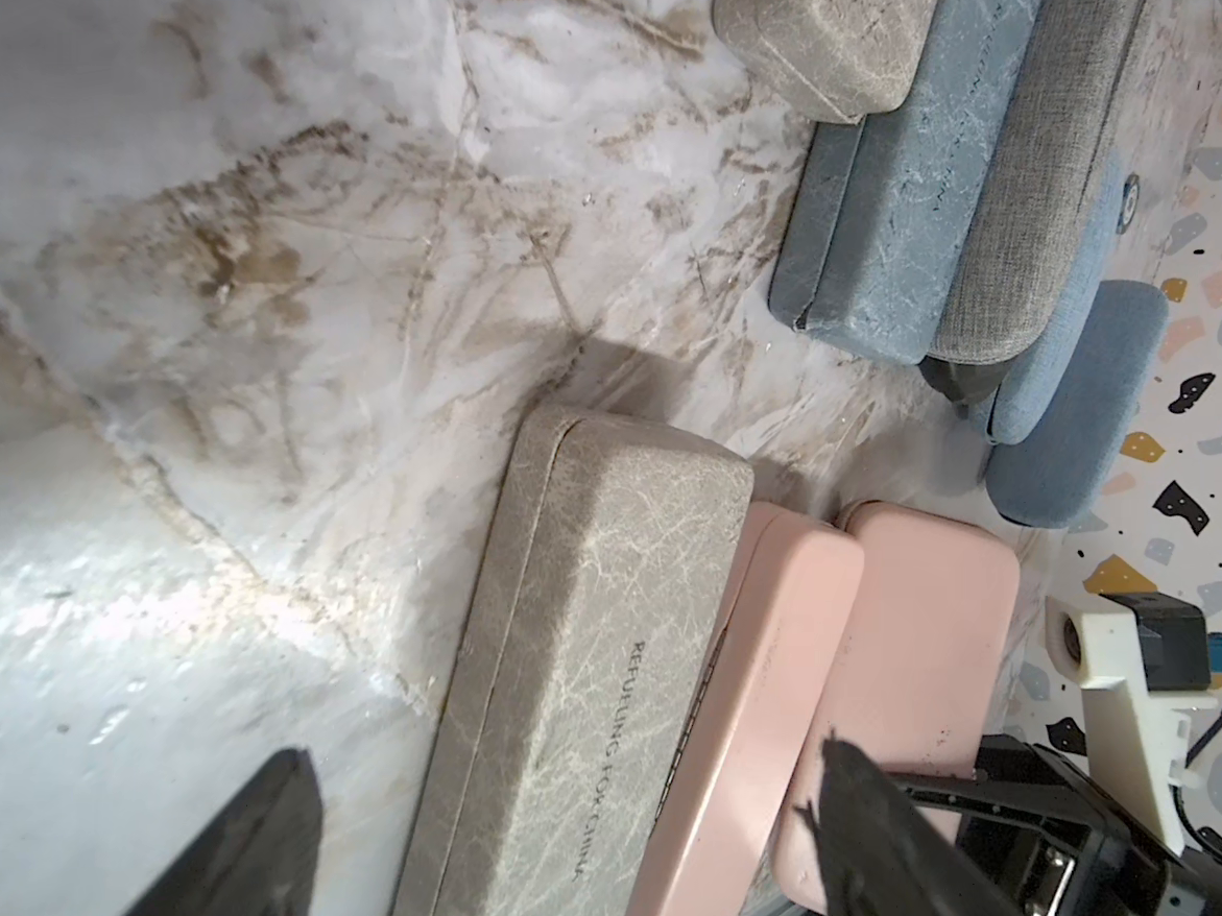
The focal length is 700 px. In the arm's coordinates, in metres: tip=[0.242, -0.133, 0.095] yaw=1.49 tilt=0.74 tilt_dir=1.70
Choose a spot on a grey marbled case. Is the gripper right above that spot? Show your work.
Grey marbled case: pixel (588, 653)
Spot straight below the gripper: (314, 533)
Gap right in the picture ≈ 0.049 m
Gap up in the picture ≈ -0.035 m
Picture right, in the arm's axes = (cos(yaw), sin(yaw)) = (cos(1.49), sin(1.49)) = (0.081, 0.997)
Picture up, in the arm's axes = (-sin(yaw), cos(yaw)) = (-0.997, 0.081)
Move = gap right · picture right + gap up · picture up = 0.049 · (0.081, 0.997) + (-0.035) · (-0.997, 0.081) = (0.039, 0.046) m
Target = tip + move = (0.242, -0.133) + (0.039, 0.046) = (0.281, -0.087) m
Length of the move = √(0.039² + 0.046²) = 0.060 m
Lined up (within 0.02 m)? 0.060 ≥ 0.02, so no
